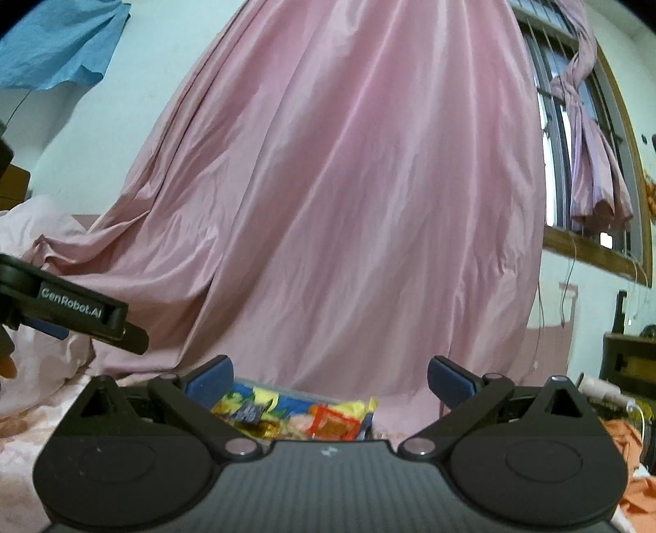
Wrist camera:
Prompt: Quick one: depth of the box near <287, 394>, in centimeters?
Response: Around 55.2 cm.

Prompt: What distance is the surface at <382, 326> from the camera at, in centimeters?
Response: Roughly 63.5 cm.

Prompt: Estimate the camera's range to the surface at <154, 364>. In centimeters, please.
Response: The camera is 50.8 cm from the surface at <154, 364>.

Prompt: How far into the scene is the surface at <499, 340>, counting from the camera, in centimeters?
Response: 60.6 cm, roughly.

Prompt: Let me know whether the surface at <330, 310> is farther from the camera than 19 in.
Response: Yes.

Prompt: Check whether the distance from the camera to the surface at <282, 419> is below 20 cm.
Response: No.

